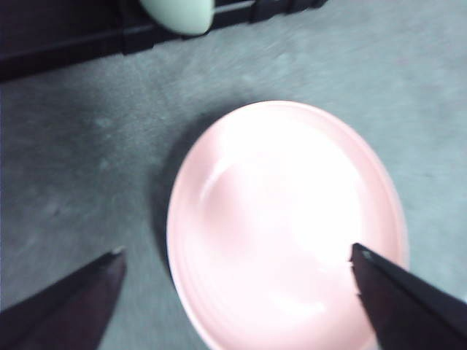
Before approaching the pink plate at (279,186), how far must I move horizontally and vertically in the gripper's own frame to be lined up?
Right by 32 mm / down by 32 mm
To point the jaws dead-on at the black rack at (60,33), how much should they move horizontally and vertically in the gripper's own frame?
Left by 124 mm / up by 83 mm
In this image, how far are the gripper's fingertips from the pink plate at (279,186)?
152 mm
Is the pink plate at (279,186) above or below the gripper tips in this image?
Above
